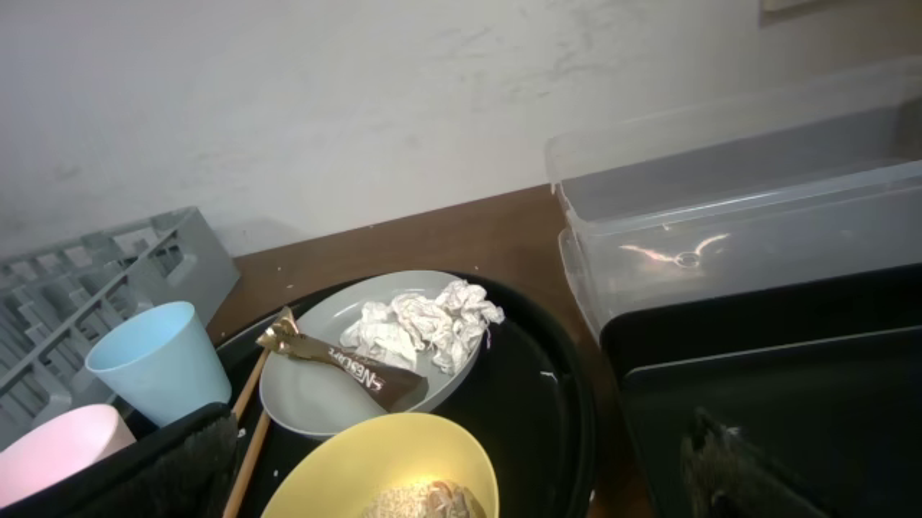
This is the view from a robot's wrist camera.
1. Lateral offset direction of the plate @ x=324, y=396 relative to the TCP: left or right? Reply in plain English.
In this image, the plate @ x=324, y=396 sits on the gripper's left.
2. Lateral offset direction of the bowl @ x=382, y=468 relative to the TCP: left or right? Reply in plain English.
In this image, the bowl @ x=382, y=468 sits on the gripper's left.
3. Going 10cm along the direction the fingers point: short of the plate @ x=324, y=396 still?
Yes.
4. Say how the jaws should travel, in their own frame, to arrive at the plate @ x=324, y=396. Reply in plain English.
Using the gripper's own axes, the move from the fingertips to the plate @ x=324, y=396 is 10.4cm to the left, 17.7cm down and 21.1cm forward.
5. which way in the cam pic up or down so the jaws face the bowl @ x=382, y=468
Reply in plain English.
From the wrist cam's viewpoint, getting the tool on the bowl @ x=382, y=468 means going down.
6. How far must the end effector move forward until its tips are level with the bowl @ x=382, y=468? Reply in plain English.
The forward distance from the fingertips along the gripper's pointing direction to the bowl @ x=382, y=468 is 12.3cm.
